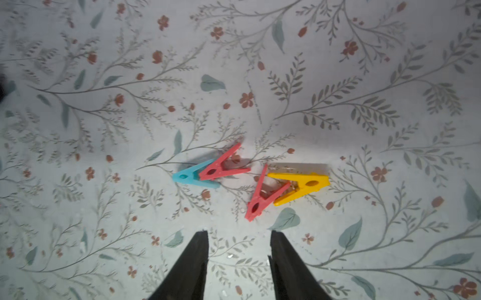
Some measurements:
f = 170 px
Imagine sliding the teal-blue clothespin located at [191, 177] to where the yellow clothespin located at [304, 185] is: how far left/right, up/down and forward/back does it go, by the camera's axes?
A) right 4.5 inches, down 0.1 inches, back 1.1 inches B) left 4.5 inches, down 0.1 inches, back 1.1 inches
A) right 4.5 inches, down 0.1 inches, back 1.1 inches
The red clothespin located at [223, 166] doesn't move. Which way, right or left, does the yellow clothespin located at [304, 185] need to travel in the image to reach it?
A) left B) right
A) left
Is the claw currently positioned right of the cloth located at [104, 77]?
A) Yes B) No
A) Yes
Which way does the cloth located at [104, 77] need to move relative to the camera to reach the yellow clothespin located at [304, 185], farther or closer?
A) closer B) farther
A) closer
